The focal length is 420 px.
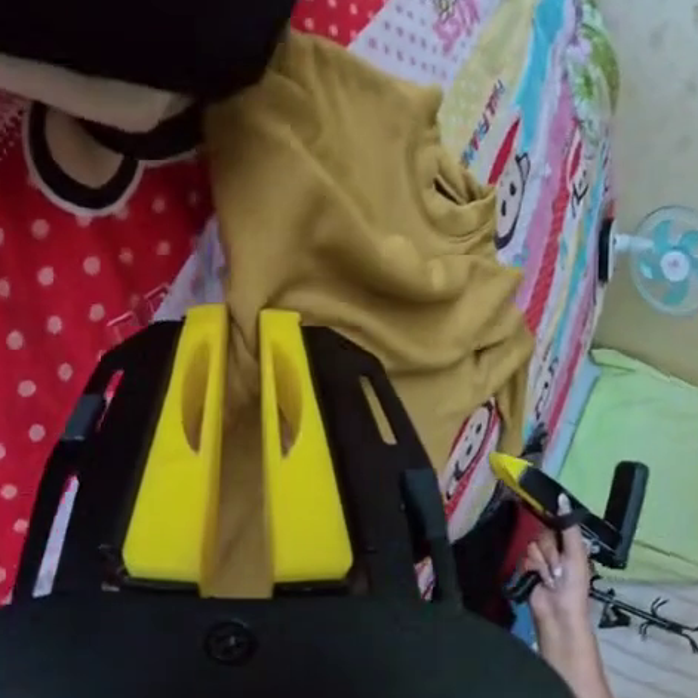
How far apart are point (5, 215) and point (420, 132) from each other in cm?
35.1

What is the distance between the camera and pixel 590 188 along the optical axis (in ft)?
4.012

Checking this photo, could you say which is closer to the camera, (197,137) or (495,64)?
(197,137)

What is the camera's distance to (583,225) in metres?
1.201

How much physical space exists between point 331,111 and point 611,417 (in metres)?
2.686

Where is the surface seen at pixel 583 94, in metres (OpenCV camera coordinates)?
(0.697, -0.677, 0.973)

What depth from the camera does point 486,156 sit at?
55.1 centimetres

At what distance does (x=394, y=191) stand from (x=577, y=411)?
2527 mm

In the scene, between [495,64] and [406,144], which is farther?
[495,64]

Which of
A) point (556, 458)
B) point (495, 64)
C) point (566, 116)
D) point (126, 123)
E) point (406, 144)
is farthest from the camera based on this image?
point (556, 458)

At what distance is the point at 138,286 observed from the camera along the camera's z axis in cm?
22.1

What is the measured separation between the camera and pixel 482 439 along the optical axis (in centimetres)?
83.8

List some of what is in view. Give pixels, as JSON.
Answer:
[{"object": "green cushion", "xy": [667, 466]}, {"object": "sweatshirt", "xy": [360, 214]}, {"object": "small fan", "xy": [676, 261]}]

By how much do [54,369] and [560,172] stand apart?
1092 millimetres

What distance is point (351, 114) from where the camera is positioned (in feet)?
0.984

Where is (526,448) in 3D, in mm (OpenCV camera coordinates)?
(514, 281, 1157)

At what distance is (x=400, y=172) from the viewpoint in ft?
1.180

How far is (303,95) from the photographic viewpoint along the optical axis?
0.250m
